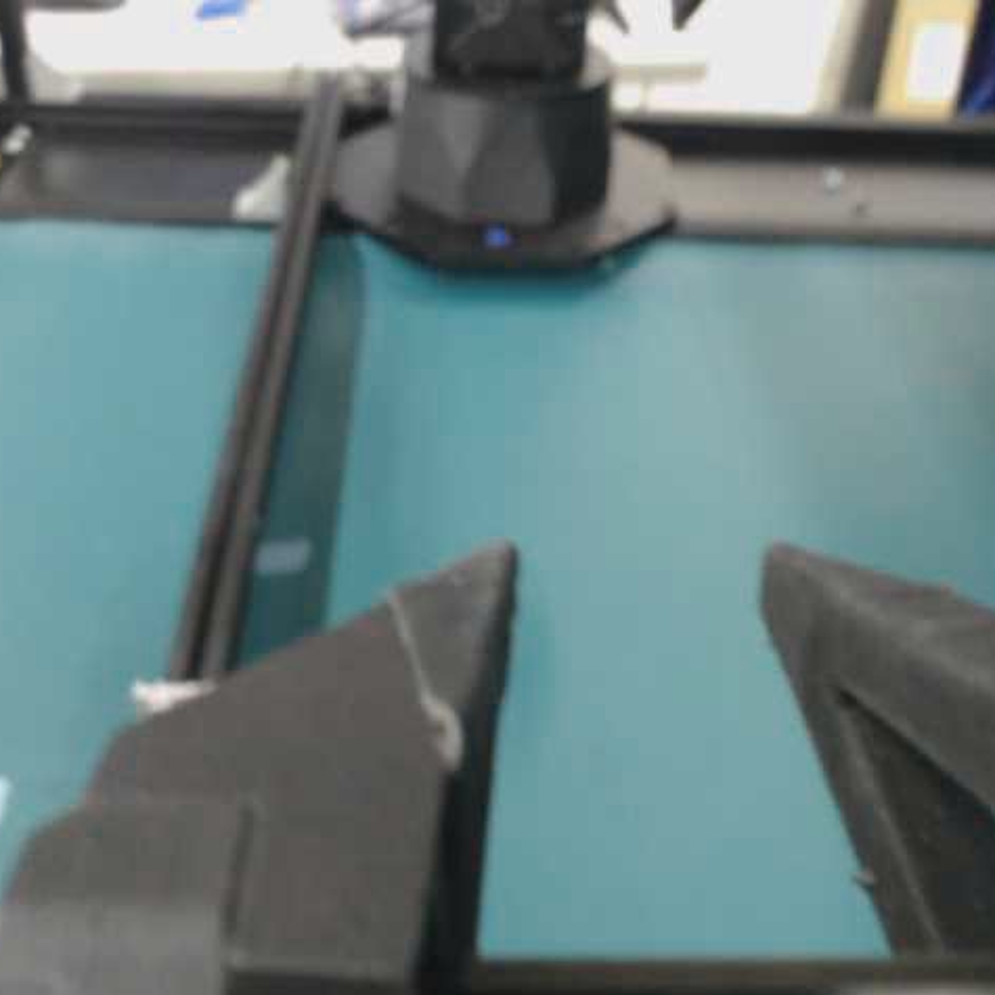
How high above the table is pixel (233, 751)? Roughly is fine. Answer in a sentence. Its height is 302 mm.
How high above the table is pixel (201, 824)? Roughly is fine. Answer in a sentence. Its height is 306 mm.
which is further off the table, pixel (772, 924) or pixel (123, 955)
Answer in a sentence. It's pixel (123, 955).
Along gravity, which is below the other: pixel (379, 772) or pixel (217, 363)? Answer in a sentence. Pixel (217, 363) is lower.
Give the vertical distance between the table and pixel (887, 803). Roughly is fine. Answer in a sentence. It's 270 mm up.
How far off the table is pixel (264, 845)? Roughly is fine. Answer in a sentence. It's 305 mm up.
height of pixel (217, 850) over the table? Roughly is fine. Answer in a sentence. Its height is 306 mm.
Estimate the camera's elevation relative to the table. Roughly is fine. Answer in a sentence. It's 356 mm up.
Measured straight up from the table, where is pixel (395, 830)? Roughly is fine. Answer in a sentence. Its height is 305 mm.
